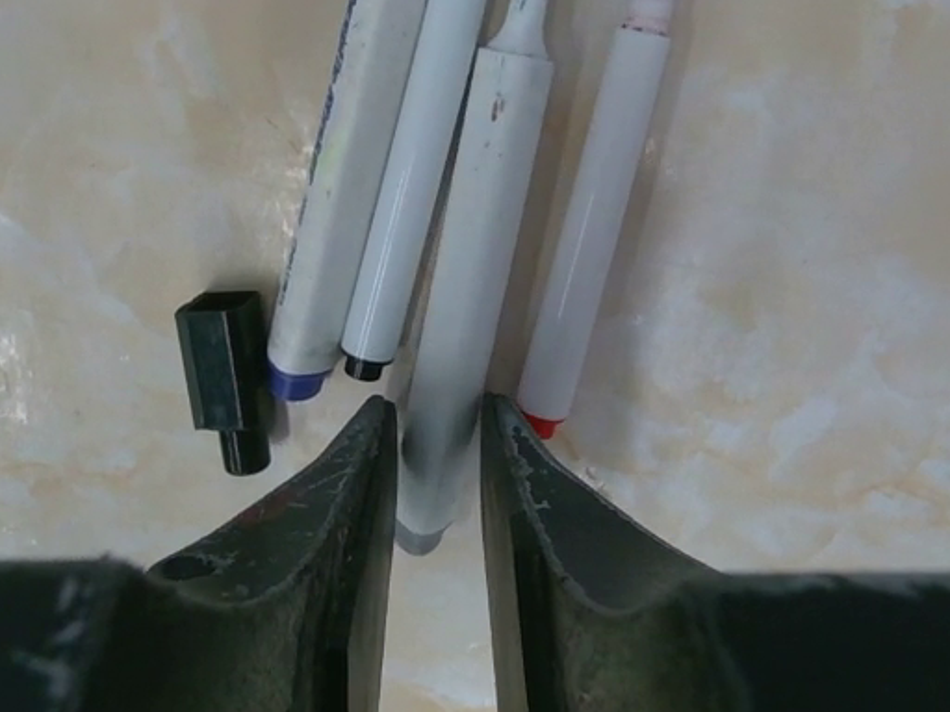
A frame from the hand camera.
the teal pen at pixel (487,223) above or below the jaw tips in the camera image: above
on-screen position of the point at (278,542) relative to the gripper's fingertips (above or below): below
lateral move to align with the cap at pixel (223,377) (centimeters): left: 3.9
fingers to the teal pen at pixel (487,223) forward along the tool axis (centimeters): 1.6
